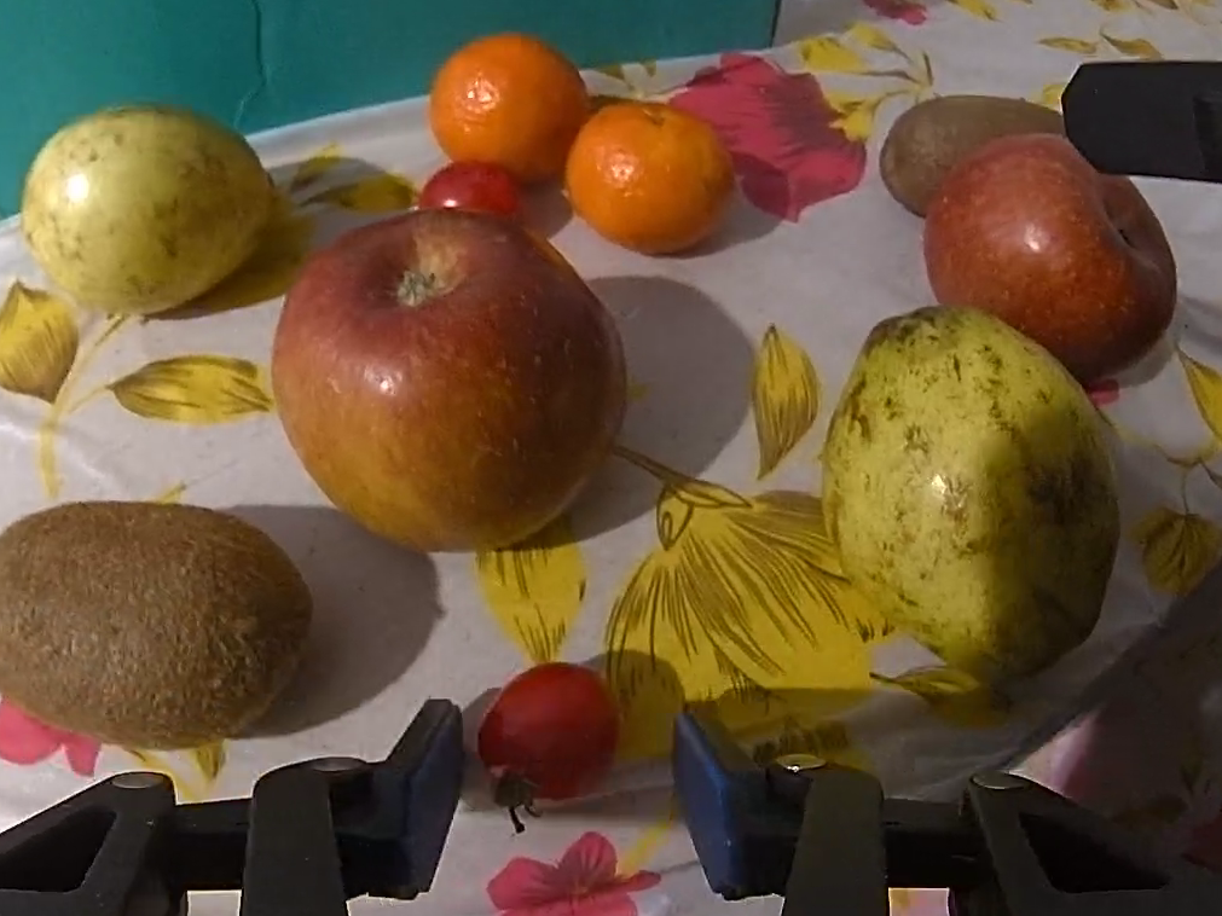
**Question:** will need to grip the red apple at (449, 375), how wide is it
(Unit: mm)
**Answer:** Around 67mm across.

